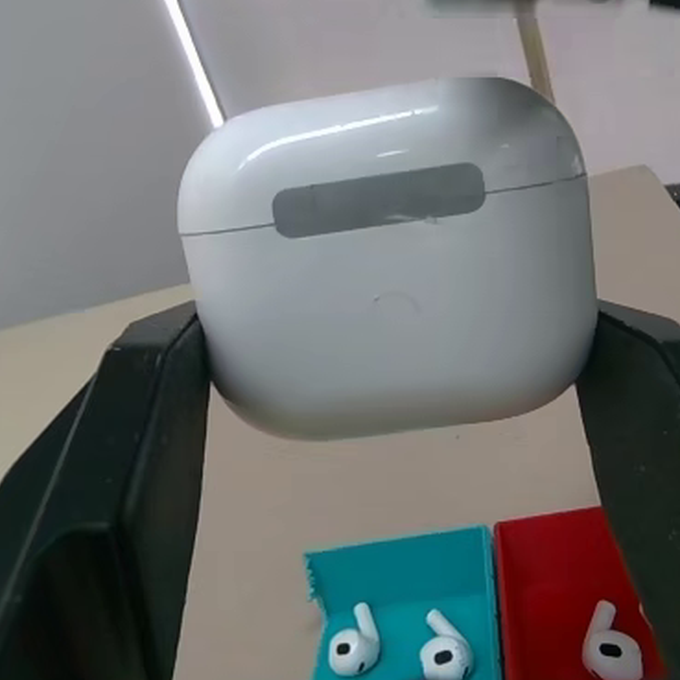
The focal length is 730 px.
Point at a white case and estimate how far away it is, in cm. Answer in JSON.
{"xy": [389, 257], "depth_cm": 8.5}
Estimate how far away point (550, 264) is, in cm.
8.5
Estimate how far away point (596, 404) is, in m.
0.092
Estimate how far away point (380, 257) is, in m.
0.085
